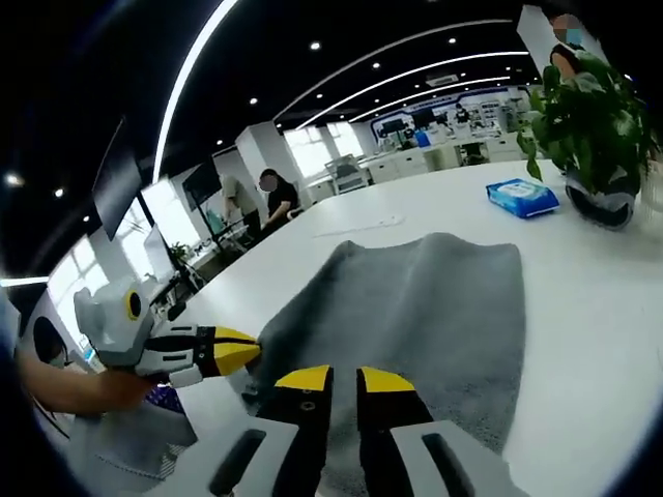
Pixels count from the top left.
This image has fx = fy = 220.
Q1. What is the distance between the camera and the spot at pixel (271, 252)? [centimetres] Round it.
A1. roughly 76 centimetres

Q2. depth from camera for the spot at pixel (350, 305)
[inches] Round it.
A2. roughly 11 inches

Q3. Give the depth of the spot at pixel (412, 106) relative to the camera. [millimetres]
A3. roughly 4788 millimetres

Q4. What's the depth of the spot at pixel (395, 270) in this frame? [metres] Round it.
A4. roughly 0.32 metres

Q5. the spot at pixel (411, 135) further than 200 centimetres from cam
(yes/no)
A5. yes

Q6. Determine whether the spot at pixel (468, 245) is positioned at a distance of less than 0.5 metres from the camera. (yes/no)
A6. yes

